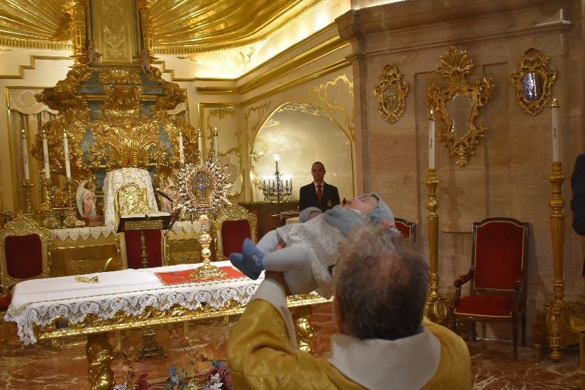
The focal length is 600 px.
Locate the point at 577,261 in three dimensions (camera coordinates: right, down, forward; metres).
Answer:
(2.45, 0.57, 5.03)

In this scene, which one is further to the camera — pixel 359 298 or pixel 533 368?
pixel 533 368

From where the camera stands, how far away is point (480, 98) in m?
5.44

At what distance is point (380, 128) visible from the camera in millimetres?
6140

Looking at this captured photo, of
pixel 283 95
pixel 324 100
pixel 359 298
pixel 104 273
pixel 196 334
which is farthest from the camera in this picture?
pixel 283 95

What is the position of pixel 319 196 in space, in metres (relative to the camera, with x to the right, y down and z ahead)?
(0.33, 0.01, 7.32)

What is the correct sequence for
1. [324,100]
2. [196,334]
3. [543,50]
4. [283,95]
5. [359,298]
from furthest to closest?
[283,95] > [324,100] > [196,334] > [543,50] > [359,298]

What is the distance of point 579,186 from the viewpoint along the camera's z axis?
3.12 metres

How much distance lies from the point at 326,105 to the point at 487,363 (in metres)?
5.20

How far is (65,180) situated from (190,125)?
249 cm

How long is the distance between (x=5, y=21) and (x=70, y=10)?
81.0 inches

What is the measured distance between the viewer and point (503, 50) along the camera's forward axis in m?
5.35

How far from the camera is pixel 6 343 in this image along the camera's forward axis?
6139mm

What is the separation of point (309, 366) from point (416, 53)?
16.4 feet

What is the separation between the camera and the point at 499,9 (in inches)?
207

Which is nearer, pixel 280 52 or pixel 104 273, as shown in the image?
pixel 104 273

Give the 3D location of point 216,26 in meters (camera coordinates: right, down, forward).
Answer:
(-1.56, -3.51, 12.64)

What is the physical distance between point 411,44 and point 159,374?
3.81 metres

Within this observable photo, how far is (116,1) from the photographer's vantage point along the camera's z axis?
10521 mm

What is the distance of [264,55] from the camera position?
476 inches

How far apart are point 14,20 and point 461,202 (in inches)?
384

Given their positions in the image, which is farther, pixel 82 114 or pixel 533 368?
pixel 82 114

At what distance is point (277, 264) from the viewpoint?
1.53 meters
